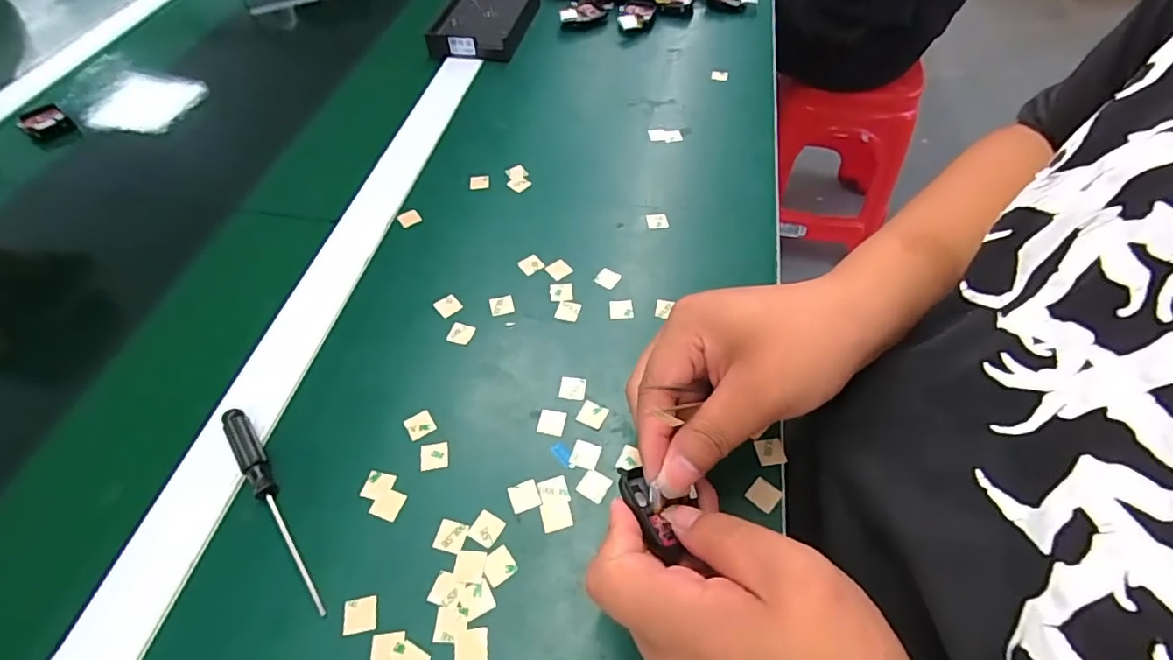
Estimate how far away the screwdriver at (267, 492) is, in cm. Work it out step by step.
Opposite edges: (232, 408), (322, 616)
True size across the view ≈ 12.1 cm
Apparent size = sqrt((322 - 232)^2 + (616 - 408)^2) = 227 px
Focal length ≈ 560 px
Distance = focal length * true size / apparent size = 560 * 12.1 / 227 = 29.9 cm
